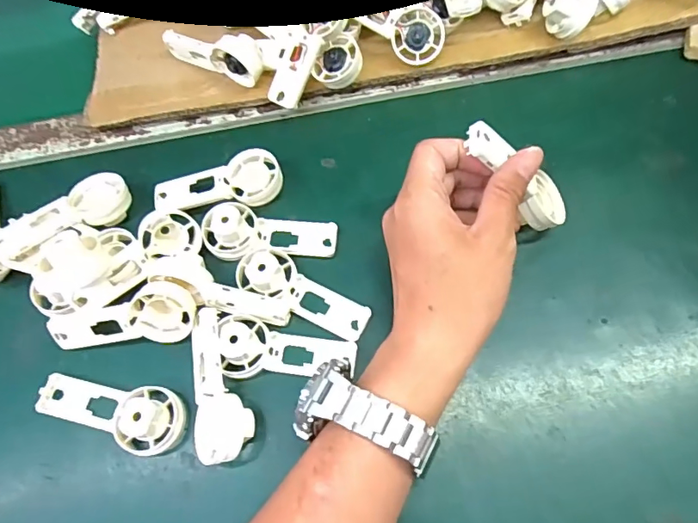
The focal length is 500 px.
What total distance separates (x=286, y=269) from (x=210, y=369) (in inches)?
3.18

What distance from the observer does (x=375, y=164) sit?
384 millimetres

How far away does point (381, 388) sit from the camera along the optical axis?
258 millimetres

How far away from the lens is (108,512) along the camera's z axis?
29.3cm

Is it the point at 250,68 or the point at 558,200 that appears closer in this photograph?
the point at 558,200

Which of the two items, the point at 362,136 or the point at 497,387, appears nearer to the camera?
the point at 497,387

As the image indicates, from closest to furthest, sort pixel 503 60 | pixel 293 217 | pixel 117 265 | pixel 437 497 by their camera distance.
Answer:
pixel 437 497
pixel 117 265
pixel 293 217
pixel 503 60

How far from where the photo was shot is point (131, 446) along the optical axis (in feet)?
0.97

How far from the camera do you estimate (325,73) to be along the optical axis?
38.2 centimetres

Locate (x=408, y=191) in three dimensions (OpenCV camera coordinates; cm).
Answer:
(3.4, -4.0, 28.1)

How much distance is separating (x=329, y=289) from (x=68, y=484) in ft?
0.65

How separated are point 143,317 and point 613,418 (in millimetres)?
300

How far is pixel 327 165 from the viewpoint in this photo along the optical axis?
1.260ft

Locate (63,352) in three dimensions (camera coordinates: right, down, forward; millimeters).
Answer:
(-191, 61, 333)

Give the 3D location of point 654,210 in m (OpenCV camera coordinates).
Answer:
(0.217, -0.036, 0.354)

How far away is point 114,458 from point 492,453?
0.23m

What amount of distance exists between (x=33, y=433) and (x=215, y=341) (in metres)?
0.13

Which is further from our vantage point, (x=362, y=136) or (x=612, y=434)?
(x=362, y=136)

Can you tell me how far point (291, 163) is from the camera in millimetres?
383

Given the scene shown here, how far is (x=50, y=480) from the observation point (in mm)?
302

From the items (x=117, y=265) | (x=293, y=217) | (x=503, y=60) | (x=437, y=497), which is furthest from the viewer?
(x=503, y=60)

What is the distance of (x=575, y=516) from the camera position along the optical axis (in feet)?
0.93

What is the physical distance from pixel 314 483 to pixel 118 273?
187 mm
